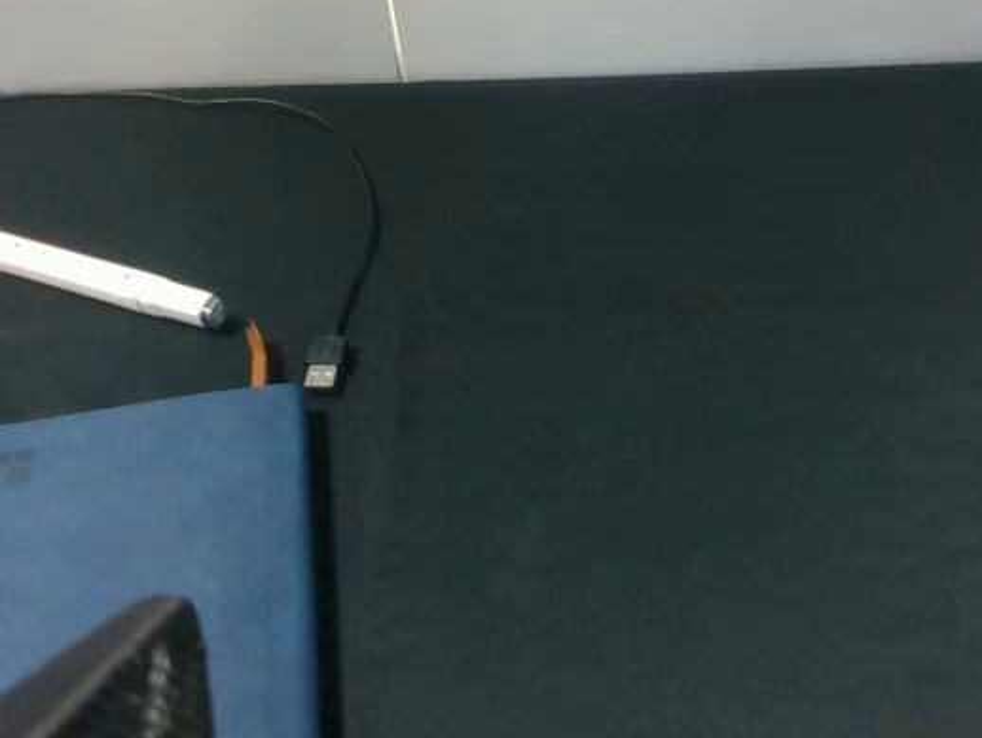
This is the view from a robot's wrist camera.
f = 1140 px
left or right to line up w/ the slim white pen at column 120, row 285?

left

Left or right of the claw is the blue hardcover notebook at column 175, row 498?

left

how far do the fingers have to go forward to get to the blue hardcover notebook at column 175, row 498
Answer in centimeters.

about 25.7 cm

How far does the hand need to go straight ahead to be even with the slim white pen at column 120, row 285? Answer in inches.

about 14.8 in

